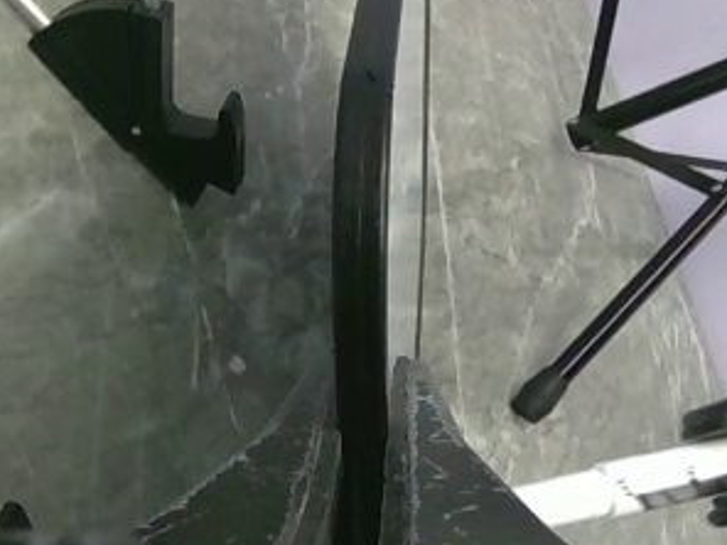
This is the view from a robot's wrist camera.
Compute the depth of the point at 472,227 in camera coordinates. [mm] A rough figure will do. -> 496
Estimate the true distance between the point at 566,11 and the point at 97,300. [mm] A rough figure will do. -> 611
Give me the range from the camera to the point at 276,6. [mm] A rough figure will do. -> 412
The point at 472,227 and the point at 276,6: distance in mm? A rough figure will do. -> 155
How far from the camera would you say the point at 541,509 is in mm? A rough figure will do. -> 162
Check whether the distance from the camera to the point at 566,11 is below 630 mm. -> No.
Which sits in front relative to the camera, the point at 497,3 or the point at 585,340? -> point at 585,340
